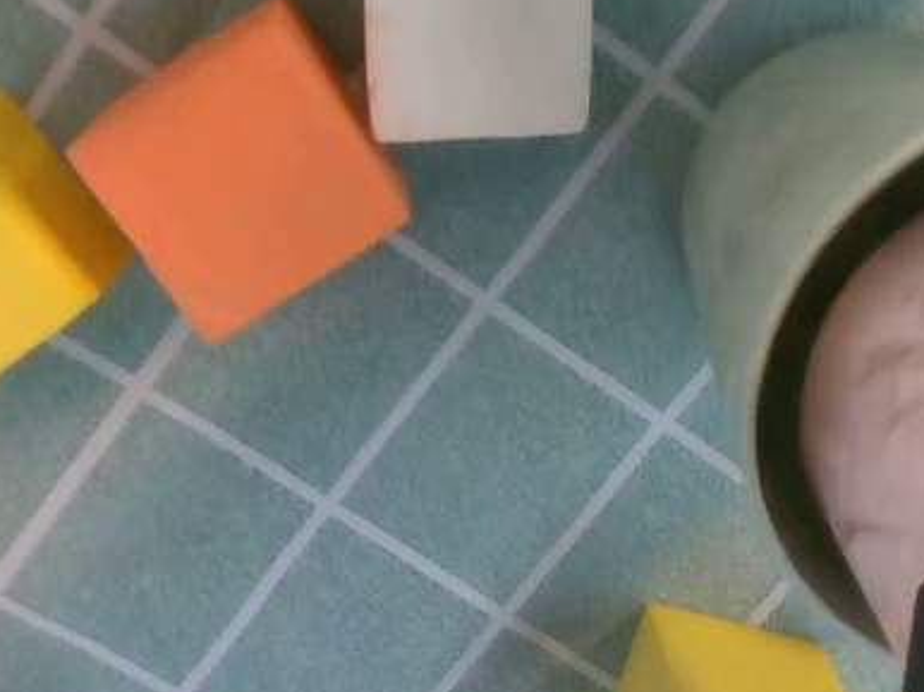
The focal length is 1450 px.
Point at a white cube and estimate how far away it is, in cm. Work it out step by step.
Position in the image: (477, 15)
Opposite edges: (366, 19), (593, 12)
Span in the image = √((593 - 366)² + (19 - 12)²) = 227 px
Physical span ≈ 3.3 cm
Depth = focal length · physical span / span in the image = 1450 · 3.3 / 227 = 21.1 cm
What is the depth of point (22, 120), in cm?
23.1
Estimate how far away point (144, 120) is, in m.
0.204
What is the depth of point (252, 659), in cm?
27.1
